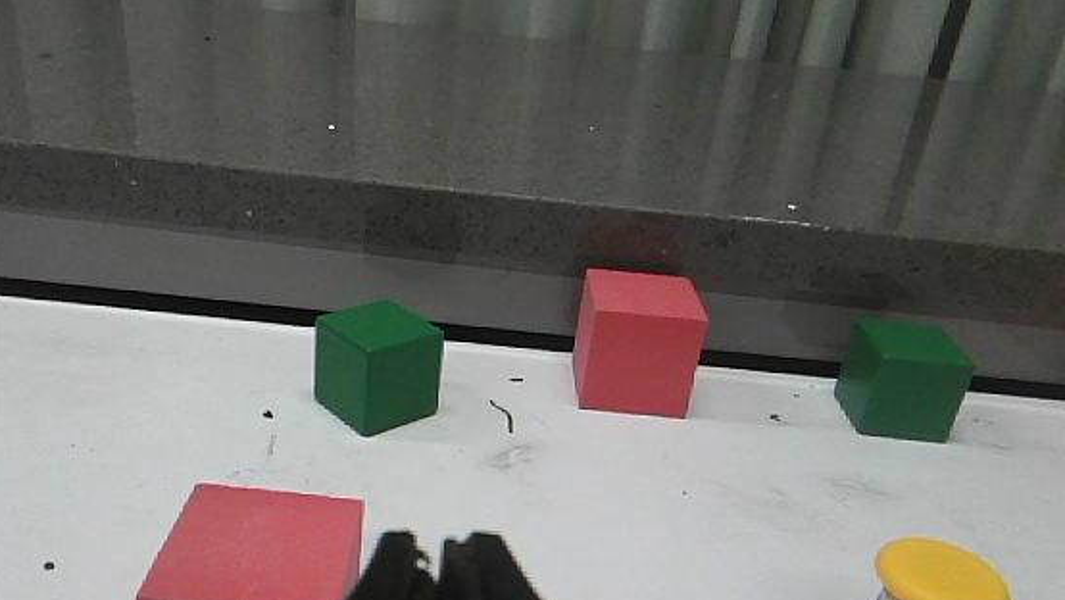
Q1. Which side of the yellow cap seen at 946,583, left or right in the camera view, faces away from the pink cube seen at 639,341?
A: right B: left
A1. A

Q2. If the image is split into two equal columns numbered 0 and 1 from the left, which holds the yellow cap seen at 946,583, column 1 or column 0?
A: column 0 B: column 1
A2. B

